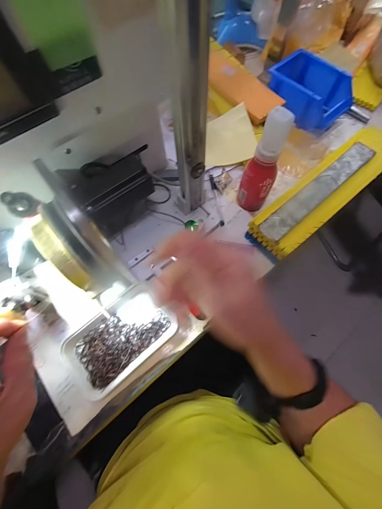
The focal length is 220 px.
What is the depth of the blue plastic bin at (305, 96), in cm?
51.4
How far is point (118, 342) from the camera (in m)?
0.345
